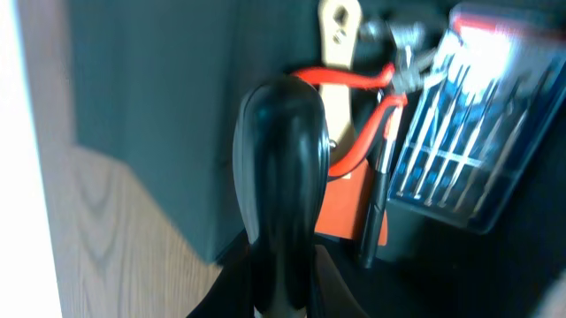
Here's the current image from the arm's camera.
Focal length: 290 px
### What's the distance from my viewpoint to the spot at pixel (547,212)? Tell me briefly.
The camera is 16.2 centimeters from the spot at pixel (547,212).

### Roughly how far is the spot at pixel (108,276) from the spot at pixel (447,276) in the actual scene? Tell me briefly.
Estimated: 41.0 centimeters.

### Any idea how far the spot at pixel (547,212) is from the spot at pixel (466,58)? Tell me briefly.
The distance is about 10.1 centimeters.

